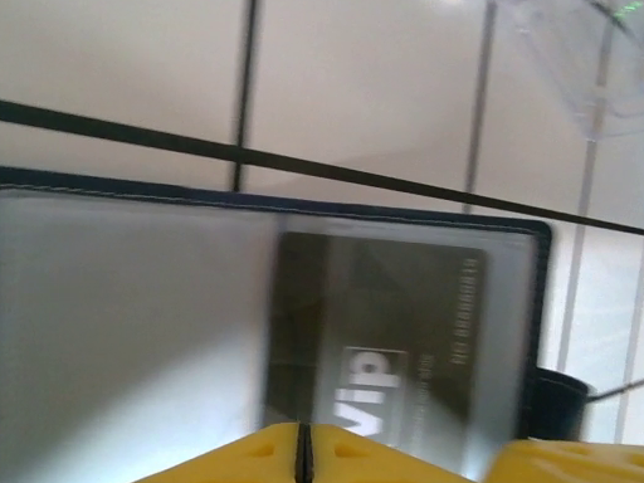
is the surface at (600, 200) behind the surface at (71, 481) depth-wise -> Yes
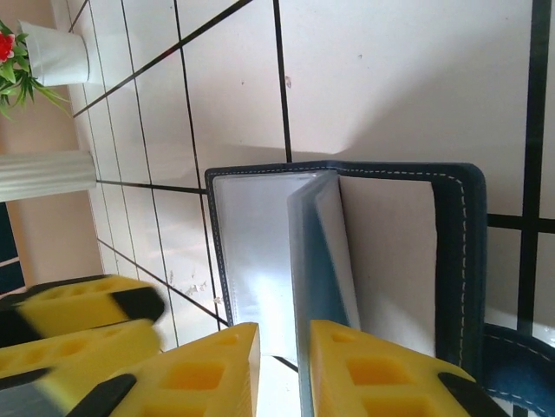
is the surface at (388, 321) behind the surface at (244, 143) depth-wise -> No
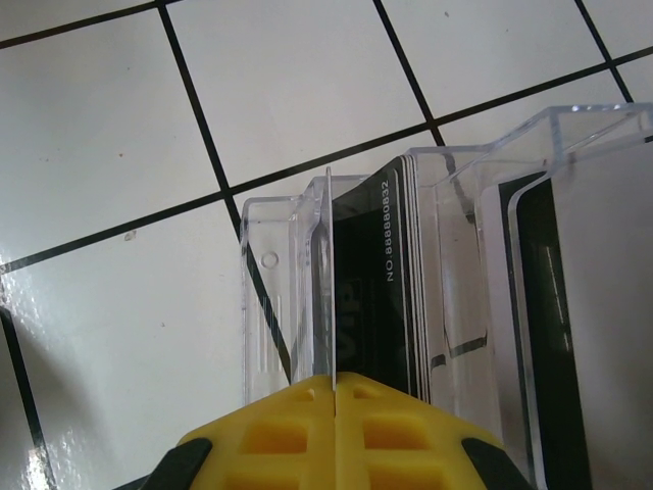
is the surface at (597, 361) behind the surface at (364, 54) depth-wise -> No
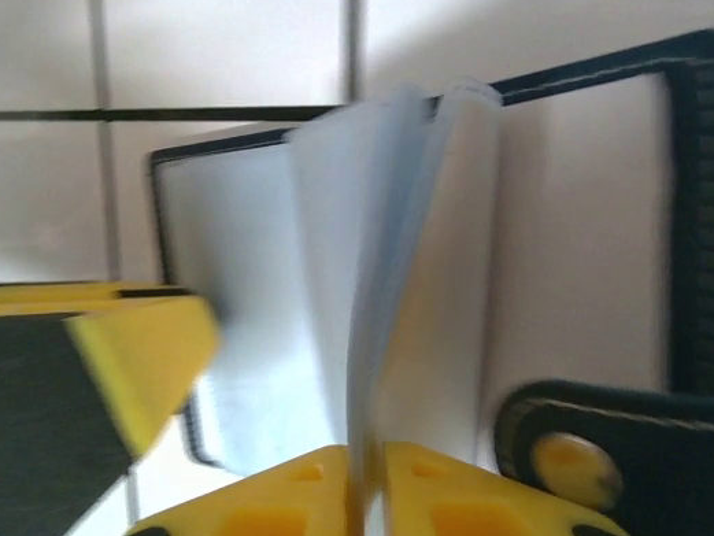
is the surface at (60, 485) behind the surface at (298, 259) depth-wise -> No
